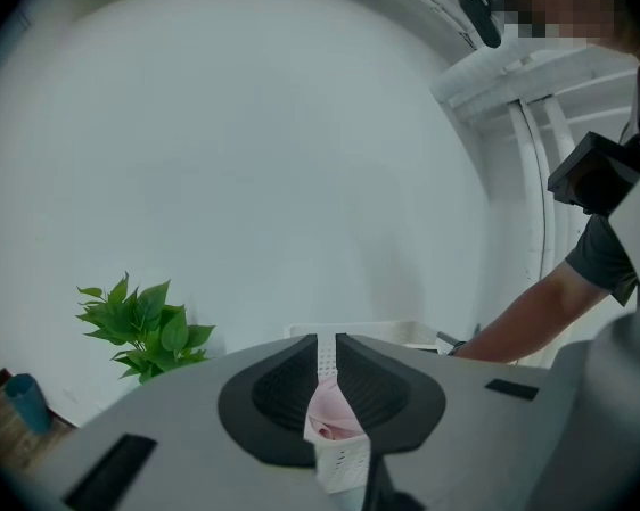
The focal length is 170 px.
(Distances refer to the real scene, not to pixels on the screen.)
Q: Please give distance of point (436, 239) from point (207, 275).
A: 30.7 inches
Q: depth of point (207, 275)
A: 15.0 inches
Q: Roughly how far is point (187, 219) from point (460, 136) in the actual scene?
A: 49.6 inches
